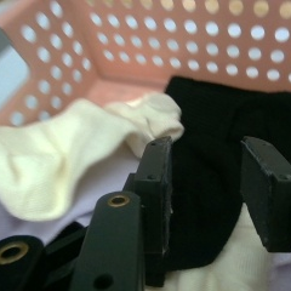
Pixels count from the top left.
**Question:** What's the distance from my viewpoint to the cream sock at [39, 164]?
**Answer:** I'd estimate 143 mm.

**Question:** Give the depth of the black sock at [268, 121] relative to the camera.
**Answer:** Somewhere near 166 mm.

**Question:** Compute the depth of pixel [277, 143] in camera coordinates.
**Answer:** 157 mm, roughly.

